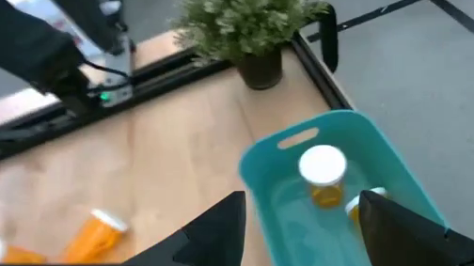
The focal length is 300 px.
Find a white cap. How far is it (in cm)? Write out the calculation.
Location: (322, 163)
Edges: (299, 169), (345, 161)
Span in the image = sqrt((345 - 299)^2 + (169 - 161)^2) = 47 px
Actual span: about 4.6 cm
Distance = focal length * actual span / span in the image = 300 * 4.6 / 47 = 29.4 cm
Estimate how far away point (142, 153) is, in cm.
45.6
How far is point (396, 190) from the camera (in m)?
0.293
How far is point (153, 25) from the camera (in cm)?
228.2
